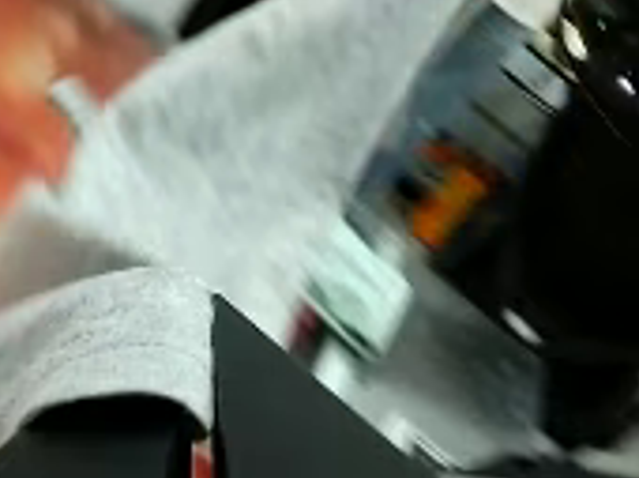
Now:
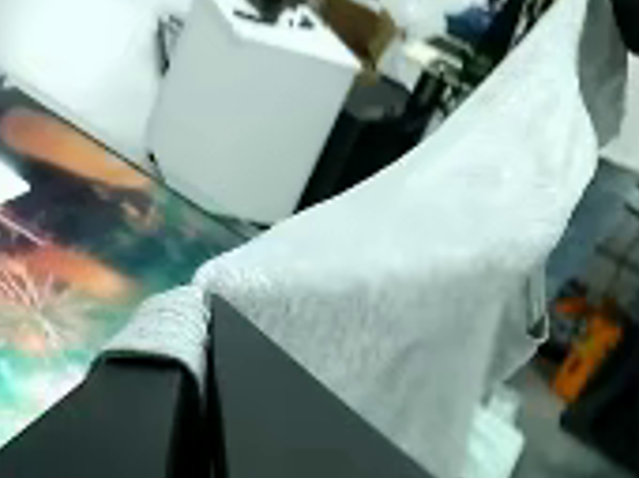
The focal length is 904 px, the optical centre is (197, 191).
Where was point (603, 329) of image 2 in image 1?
[469, 180]
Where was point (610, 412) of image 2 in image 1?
[470, 258]
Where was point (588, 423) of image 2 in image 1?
[446, 266]
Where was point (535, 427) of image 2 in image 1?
[417, 273]
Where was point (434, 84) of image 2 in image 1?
out of view
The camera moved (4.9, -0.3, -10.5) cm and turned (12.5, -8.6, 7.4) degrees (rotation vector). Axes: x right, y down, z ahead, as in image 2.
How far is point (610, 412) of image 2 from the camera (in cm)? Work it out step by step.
Same point in image 1: (470, 258)
Lens distortion: small
Without the rotation = (470, 258) rotated by (-12.5, 8.6, -7.4) degrees = (661, 424)
Parallax in x = 661 − 610 = 51 px
Pixels from centre = 661 − 197 = 464 px
Depth = (focal length × move right − pixels from centre × move ahead) / parallax = (904 × 4.9 − 464 × (-10.5)) / 51 = (4429.6 − (-4872)) / 51 = 9301.6 / 51 = 182.4 cm
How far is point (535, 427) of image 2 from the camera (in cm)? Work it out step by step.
Same point in image 1: (417, 273)
Lens distortion: small
Without the rotation = (417, 273) rotated by (-12.5, 8.6, -7.4) degrees = (604, 447)
Parallax in x = 604 − 535 = 69 px
Pixels from centre = 604 − 197 = 407 px
Depth = (focal length × move right − pixels from centre × move ahead) / parallax = (904 × 4.9 − 407 × (-10.5)) / 69 = (4429.6 − (-4273.5)) / 69 = 8703.1 / 69 = 126.1 cm
